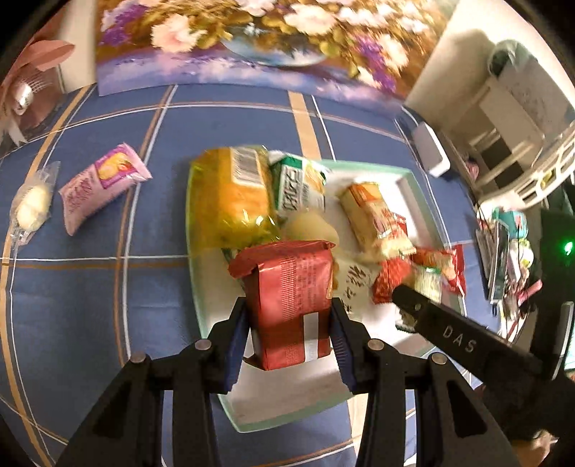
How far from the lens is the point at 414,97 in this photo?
1.468 ft

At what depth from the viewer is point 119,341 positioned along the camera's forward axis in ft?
0.441

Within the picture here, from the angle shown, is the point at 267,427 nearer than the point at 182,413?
No

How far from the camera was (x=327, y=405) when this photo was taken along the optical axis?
0.443 ft

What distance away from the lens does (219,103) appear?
0.276 meters

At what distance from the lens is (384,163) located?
1.047ft

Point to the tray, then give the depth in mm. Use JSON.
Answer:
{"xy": [288, 413], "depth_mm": 136}

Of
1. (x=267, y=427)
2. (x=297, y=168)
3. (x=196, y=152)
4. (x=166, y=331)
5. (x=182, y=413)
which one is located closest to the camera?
(x=182, y=413)

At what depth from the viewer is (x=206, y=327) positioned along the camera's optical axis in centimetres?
15.6

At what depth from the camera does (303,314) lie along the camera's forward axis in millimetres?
99

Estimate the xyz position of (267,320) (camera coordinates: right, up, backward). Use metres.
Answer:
(-0.009, -0.039, -0.094)

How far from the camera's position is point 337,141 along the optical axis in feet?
1.001

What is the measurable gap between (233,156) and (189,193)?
5.0 centimetres

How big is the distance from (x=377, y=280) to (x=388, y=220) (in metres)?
0.060

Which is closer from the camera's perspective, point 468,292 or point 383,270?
point 383,270

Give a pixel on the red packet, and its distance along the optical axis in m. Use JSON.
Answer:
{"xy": [288, 298], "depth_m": 0.095}

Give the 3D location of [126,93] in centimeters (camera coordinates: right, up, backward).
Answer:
(-27.5, 24.9, -24.5)

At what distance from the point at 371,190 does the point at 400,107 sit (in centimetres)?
31.2

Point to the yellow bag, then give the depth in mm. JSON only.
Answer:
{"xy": [230, 198], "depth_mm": 144}

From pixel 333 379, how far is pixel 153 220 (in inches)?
9.07
